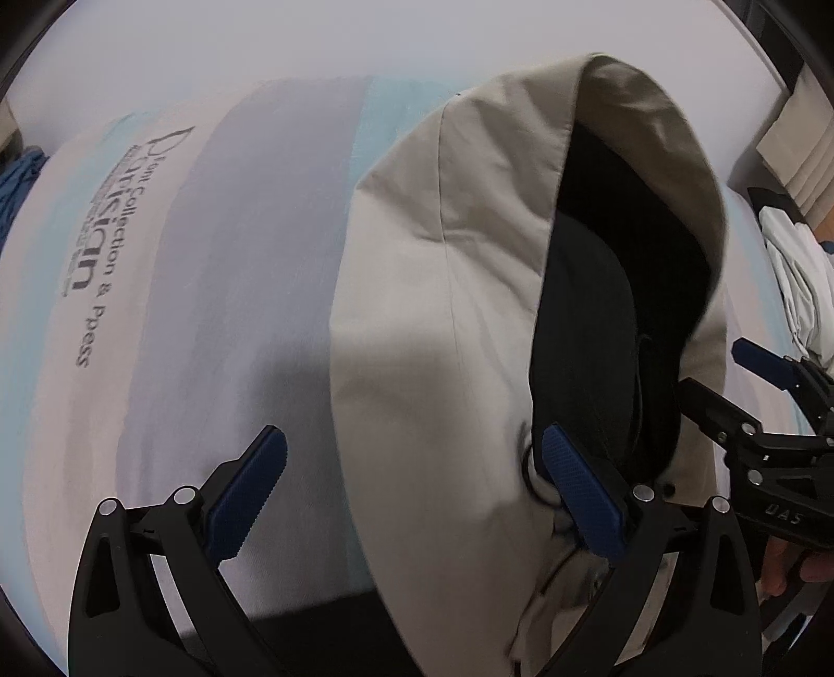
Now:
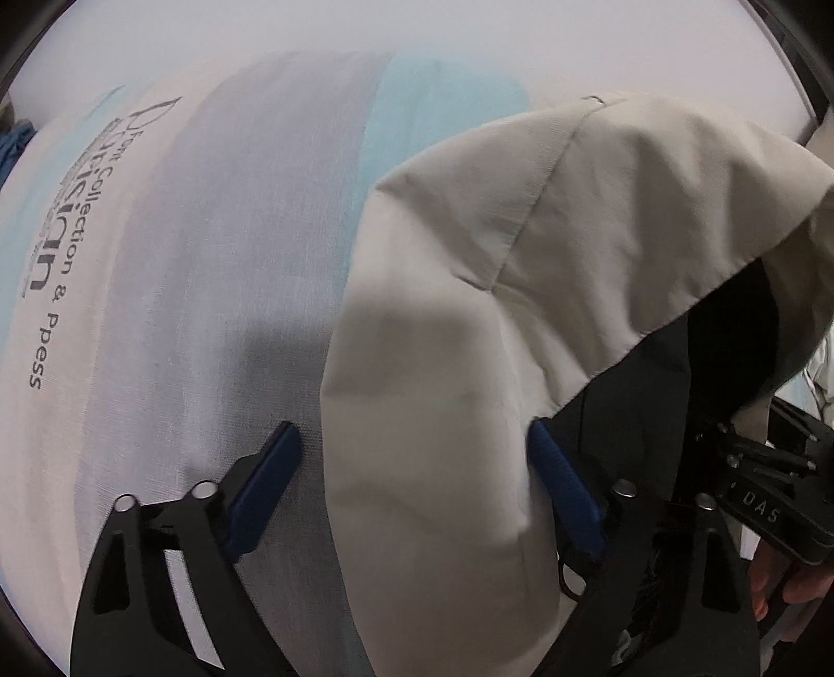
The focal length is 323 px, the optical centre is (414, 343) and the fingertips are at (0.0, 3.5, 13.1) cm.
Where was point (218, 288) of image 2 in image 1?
[246, 274]
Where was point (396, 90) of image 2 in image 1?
[380, 110]
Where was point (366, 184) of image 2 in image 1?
[355, 188]
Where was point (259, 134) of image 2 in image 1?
[269, 156]
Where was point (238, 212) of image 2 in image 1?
[258, 218]
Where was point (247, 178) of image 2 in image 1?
[263, 192]
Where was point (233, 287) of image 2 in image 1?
[258, 275]
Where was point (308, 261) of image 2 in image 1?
[315, 250]
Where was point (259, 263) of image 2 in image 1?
[278, 256]
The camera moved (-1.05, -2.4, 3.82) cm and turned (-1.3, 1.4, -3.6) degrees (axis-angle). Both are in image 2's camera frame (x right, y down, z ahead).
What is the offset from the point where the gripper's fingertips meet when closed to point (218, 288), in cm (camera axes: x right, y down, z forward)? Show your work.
In image 1: (246, 274)
Lens distortion: too large to triangulate
Depth by eye ≈ 11.9 cm
Right of the camera ≈ -8.4 cm
Down from the camera ≈ -2.4 cm
From the fingertips = (right, down, depth) − fingertips = (-8.4, -2.4, 11.9) − (0.0, 3.5, 13.1) = (-8.4, -5.9, -1.2) cm
Between the fingers? no
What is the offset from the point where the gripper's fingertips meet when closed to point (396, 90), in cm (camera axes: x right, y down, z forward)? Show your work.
In image 1: (380, 110)
Lens distortion: too large to triangulate
Depth by eye ≈ 19.2 cm
Right of the camera ≈ -1.3 cm
Down from the camera ≈ -19.6 cm
From the fingertips = (right, down, depth) − fingertips = (-1.3, -19.6, 19.2) − (0.0, 3.5, 13.1) = (-1.3, -23.1, 6.1) cm
Between the fingers? no
